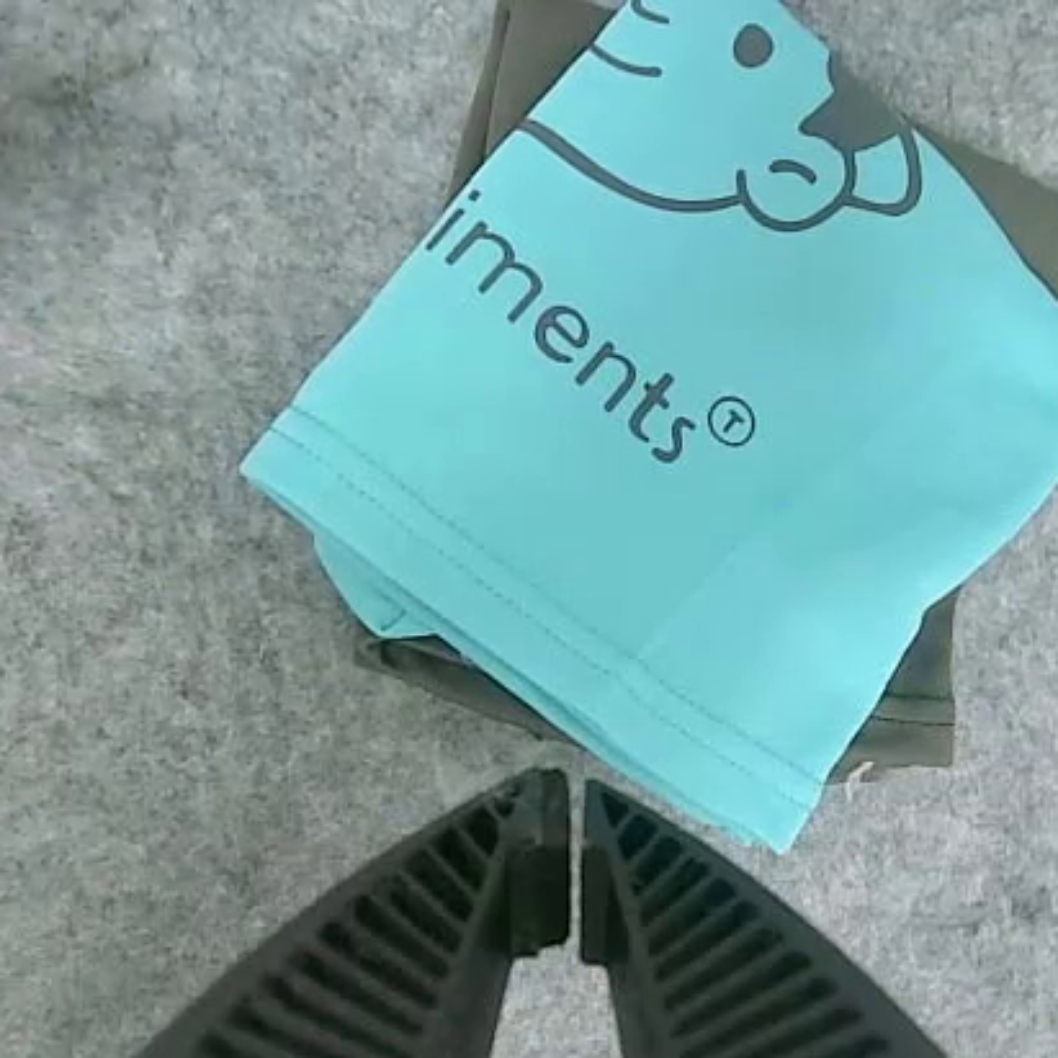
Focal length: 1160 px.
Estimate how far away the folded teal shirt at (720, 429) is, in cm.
25.7
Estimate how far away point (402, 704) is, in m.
0.287
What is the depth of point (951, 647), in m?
0.309
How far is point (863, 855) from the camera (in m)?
0.325
